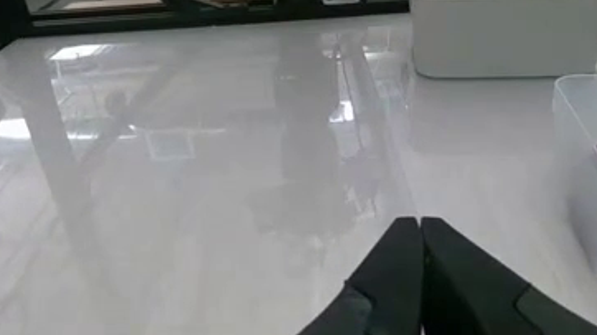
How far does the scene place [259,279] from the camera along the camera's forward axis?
30.3cm

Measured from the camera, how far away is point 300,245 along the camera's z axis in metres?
0.323

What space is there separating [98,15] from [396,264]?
0.753 metres

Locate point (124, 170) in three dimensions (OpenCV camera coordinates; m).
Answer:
(-0.126, 0.002, 0.414)

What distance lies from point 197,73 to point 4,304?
0.321 meters

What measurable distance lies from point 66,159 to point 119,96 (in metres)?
0.116

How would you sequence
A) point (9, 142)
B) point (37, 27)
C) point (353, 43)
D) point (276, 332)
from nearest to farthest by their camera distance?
point (276, 332)
point (9, 142)
point (353, 43)
point (37, 27)

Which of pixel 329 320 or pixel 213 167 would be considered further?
pixel 213 167

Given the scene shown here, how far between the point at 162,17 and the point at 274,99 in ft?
0.970

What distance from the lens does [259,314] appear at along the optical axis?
0.282 metres

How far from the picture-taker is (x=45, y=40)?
70.5 cm

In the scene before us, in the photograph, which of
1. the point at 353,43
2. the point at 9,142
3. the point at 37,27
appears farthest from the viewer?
the point at 37,27

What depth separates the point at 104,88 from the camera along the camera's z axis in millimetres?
556

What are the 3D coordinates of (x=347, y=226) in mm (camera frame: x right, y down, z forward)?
(31, 37, 334)

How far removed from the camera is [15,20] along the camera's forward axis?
2.337 ft

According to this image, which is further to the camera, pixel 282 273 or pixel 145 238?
pixel 145 238

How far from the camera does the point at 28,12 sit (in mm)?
723

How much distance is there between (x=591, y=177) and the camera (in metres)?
0.271

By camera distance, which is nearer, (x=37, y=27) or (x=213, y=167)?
(x=213, y=167)

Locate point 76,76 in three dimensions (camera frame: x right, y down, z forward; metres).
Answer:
(-0.229, -0.095, 0.589)

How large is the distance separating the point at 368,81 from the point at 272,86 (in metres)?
0.094

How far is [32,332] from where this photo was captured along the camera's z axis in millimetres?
288

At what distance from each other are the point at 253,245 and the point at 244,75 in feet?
0.895
